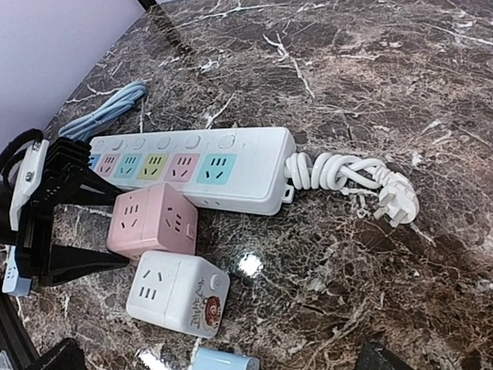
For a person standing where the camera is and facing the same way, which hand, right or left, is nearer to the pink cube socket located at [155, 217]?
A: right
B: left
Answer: B
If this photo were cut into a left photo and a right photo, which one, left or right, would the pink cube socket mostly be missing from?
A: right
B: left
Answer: A
